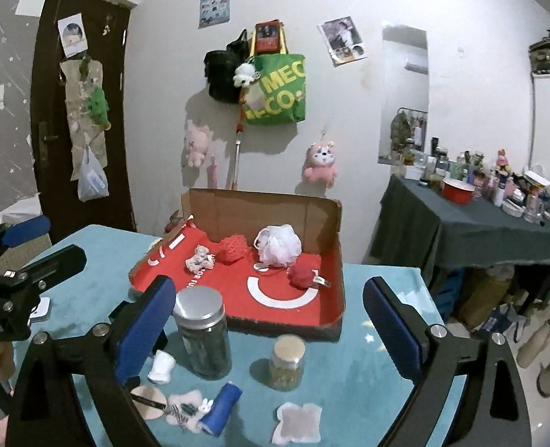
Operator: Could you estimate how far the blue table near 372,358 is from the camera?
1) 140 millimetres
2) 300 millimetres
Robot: 2
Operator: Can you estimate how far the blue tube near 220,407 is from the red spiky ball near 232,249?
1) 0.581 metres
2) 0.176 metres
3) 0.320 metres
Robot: 3
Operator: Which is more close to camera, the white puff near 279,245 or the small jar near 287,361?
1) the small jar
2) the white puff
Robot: 1
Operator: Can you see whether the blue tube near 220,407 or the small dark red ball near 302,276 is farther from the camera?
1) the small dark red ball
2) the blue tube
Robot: 1
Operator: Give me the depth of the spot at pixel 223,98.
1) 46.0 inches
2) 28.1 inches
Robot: 1
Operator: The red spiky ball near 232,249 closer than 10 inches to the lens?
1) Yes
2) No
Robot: 2
